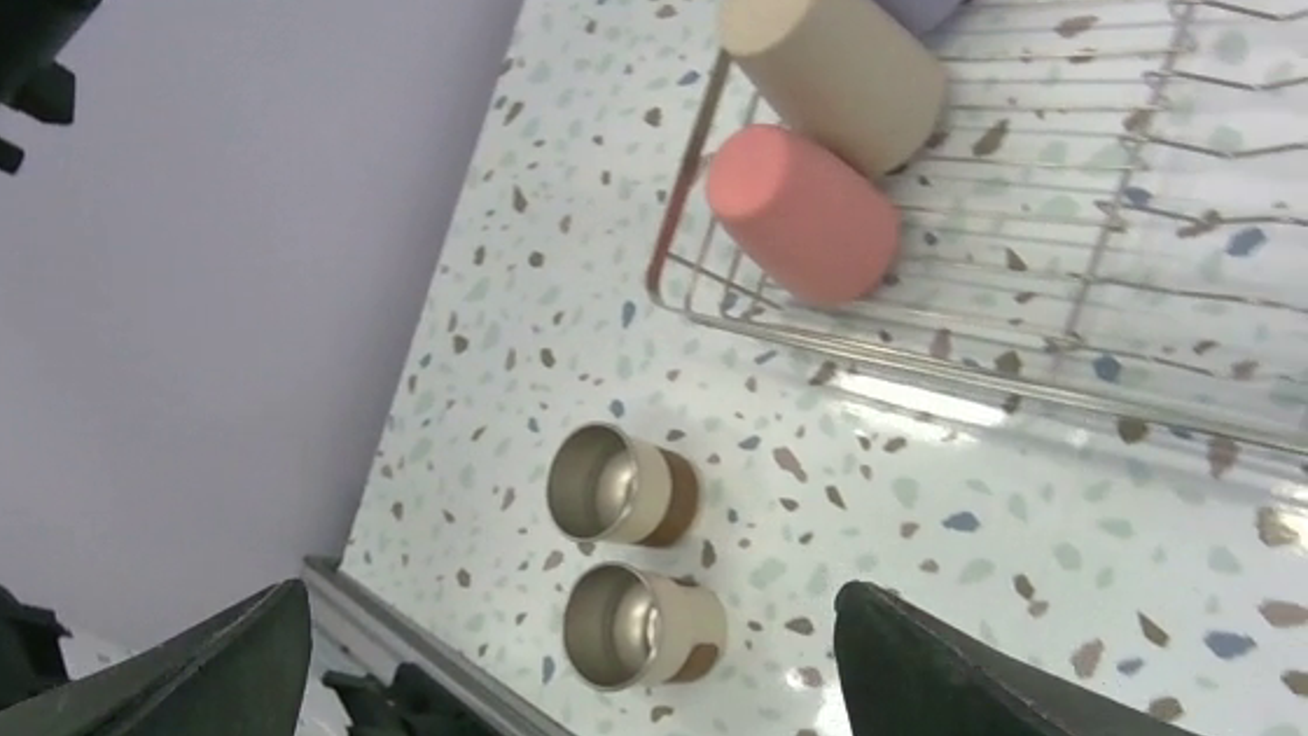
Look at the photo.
Prompt: Does the width of the metal cup at (599, 466) exceed 53 millimeters? Reply YES or NO.
Response: YES

Prompt: Give me the direct distance from the tan cup at (610, 643) to the metal cup at (599, 466).
Response: 121 millimeters

